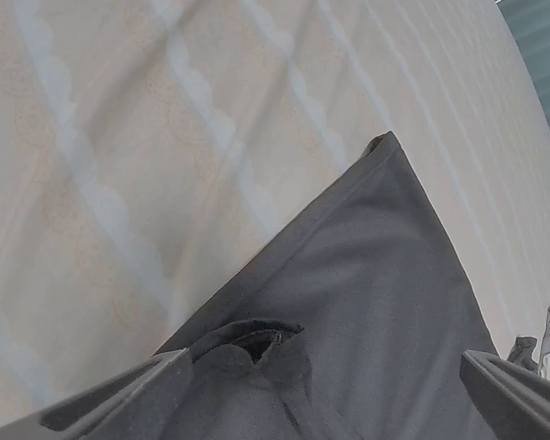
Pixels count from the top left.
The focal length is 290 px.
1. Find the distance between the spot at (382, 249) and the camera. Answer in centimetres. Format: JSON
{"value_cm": 21.2}
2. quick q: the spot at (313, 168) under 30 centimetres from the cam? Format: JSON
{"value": true}
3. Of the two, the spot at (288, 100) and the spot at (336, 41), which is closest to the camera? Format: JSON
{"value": "spot at (288, 100)"}
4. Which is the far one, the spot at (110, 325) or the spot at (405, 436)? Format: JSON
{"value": "spot at (405, 436)"}
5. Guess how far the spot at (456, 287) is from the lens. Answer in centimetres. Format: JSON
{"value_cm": 25.7}
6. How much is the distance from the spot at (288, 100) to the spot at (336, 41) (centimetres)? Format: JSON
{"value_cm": 9.1}
